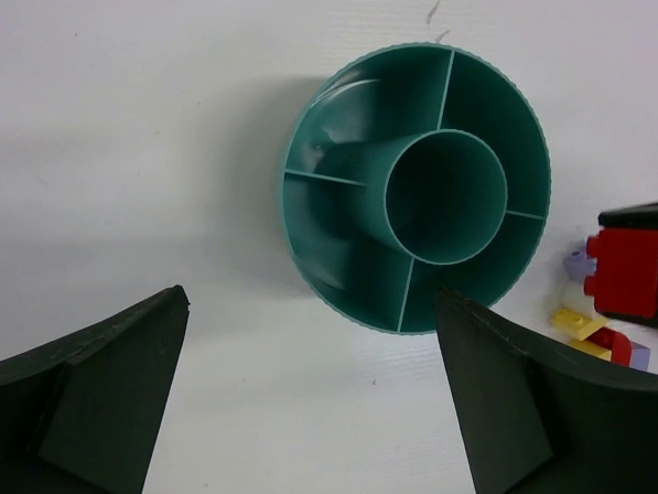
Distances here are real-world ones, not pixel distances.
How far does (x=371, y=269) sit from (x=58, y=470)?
213 millimetres

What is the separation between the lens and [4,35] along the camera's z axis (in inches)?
9.80

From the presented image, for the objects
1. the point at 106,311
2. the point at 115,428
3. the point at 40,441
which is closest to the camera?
the point at 40,441

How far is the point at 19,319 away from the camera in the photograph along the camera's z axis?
0.906ft

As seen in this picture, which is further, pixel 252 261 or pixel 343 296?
pixel 252 261

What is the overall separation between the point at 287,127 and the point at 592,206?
256 mm

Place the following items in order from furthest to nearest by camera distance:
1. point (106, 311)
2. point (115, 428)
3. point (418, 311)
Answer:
point (106, 311), point (418, 311), point (115, 428)

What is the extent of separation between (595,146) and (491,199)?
0.20 m

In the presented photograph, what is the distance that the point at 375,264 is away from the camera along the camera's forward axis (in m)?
0.27

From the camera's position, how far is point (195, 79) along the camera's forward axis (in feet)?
0.90

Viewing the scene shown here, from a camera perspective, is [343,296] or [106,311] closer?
[343,296]

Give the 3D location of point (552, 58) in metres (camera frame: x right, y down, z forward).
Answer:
(0.169, -0.142, 0.322)

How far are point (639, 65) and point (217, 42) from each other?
0.32 metres

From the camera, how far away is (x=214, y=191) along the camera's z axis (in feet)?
0.94

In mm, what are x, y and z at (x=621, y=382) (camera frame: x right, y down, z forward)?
(45, 21, 66)

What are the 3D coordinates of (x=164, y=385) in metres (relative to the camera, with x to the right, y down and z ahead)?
(-0.050, 0.042, 0.132)

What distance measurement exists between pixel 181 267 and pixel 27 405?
0.739ft

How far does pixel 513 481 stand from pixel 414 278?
0.21 m

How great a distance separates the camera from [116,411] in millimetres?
101

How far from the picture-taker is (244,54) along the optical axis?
27.7 centimetres

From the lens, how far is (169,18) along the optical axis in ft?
0.87

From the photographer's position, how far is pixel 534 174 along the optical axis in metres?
0.24
